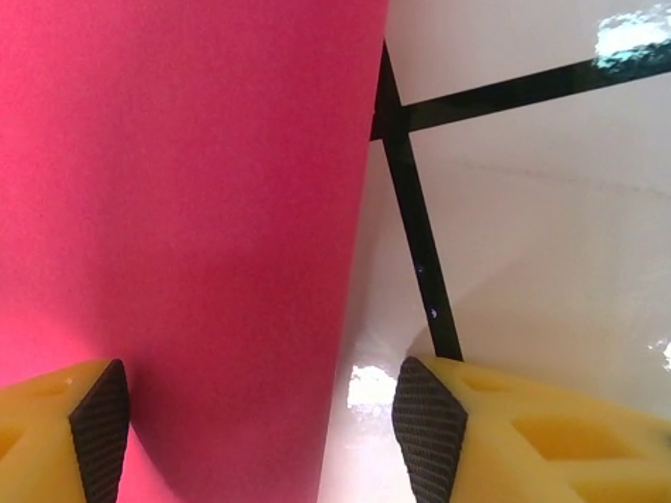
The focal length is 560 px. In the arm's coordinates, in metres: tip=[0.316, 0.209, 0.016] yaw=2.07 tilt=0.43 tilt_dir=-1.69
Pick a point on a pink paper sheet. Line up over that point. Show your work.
Pink paper sheet: pixel (156, 12)
Where the gripper would land: (271, 377)
Gap right in the picture: about -0.016 m
Gap up in the picture: about 0.061 m
Picture right, in the arm's axes = (cos(yaw), sin(yaw)) = (cos(2.07), sin(2.07)) = (-0.479, 0.878)
Picture up, in the arm's axes = (-sin(yaw), cos(yaw)) = (-0.878, -0.479)
Move = gap right * picture right + gap up * picture up = -0.016 * (-0.479, 0.878) + 0.061 * (-0.878, -0.479) = (-0.046, -0.043) m
Target = tip + move = (0.316, 0.209) + (-0.046, -0.043) = (0.270, 0.166) m
Length of the move = sqrt((-0.046)^2 + (-0.043)^2) = 0.063 m
Lined up already (within 0.02 m)? 0.063 >= 0.02, so no
